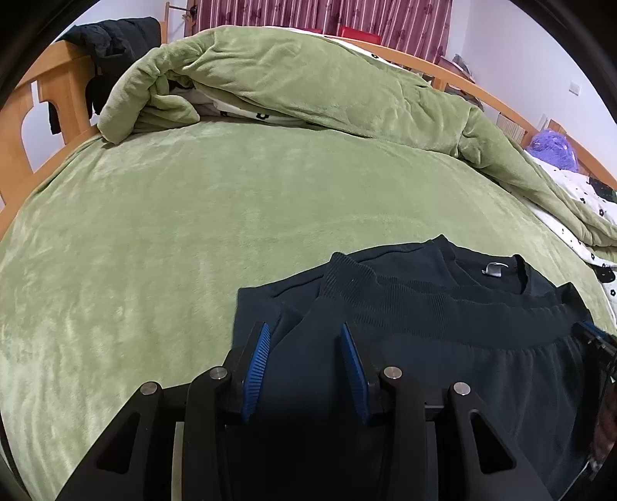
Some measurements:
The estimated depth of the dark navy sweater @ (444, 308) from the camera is 18 centimetres.
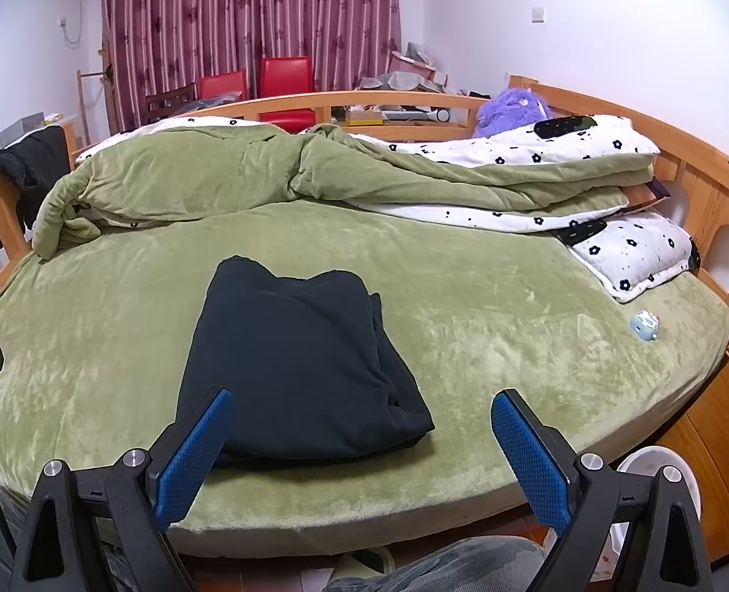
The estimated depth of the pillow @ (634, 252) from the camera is 53 centimetres.
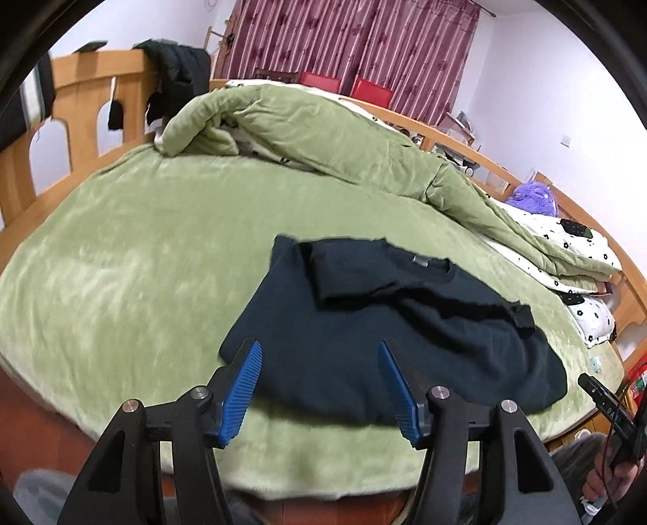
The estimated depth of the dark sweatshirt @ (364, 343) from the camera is 26 centimetres.
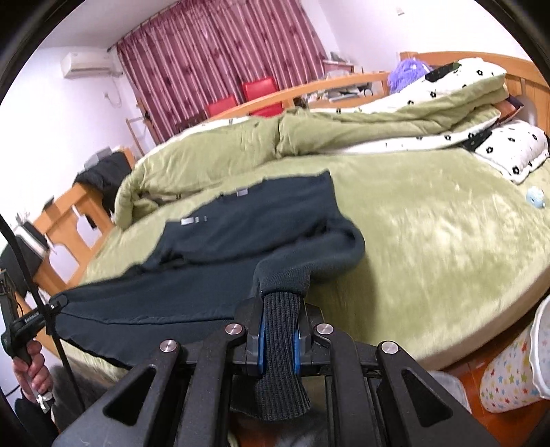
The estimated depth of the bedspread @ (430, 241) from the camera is 28 centimetres.
